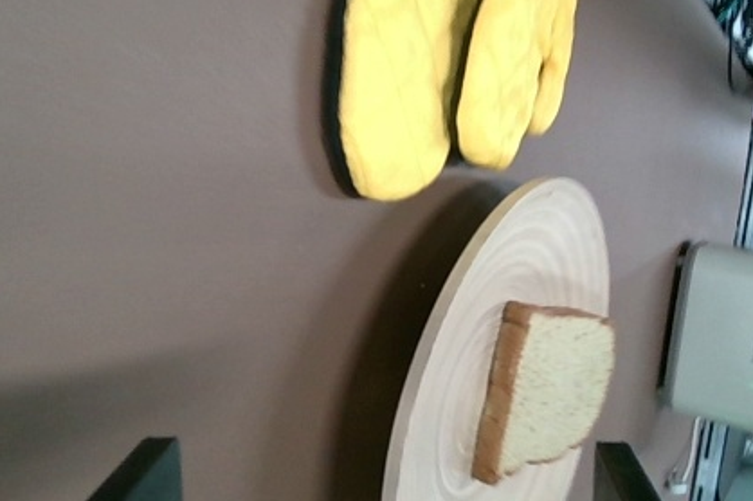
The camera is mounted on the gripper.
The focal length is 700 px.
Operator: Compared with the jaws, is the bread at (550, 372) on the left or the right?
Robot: right
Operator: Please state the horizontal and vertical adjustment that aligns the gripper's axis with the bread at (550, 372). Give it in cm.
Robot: right 8.2 centimeters, down 7.3 centimeters
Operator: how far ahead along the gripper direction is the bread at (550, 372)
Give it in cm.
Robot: 26.4 centimeters
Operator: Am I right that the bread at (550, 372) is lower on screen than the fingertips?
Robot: no
